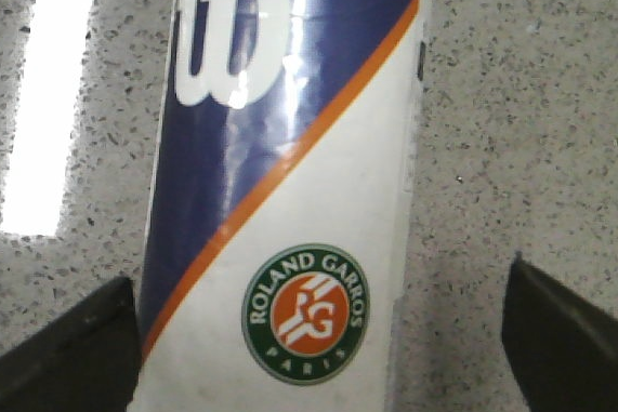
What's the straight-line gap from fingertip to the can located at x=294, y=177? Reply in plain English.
Looks like 30 millimeters.
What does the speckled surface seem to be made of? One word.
Stone
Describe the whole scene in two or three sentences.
A glossy navy and white container with a diagonal orange stripe and a round green and orange Roland Garros logo sits on a grey speckled surface. Two dark, out-of-focus gripper fingers come in from the lower left and right. A bright patch of reflected light shows on the surface at the left.
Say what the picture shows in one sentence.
A shiny white and navy tube with an orange stripe and a Roland Garros Paris logo lies on a grey speckled surface, with dark blurry gripper tips at the lower edges.
